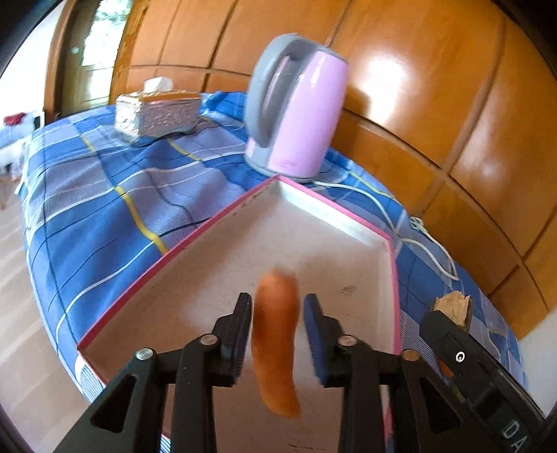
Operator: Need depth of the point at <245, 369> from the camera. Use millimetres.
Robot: 125 millimetres
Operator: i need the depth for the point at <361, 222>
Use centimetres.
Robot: 28.5 centimetres
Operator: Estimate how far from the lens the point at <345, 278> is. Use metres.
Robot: 0.227 metres
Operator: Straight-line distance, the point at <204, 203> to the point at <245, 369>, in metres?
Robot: 0.182 metres
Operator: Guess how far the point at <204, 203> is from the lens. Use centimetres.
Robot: 23.6 centimetres
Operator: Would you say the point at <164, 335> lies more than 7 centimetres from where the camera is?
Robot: yes
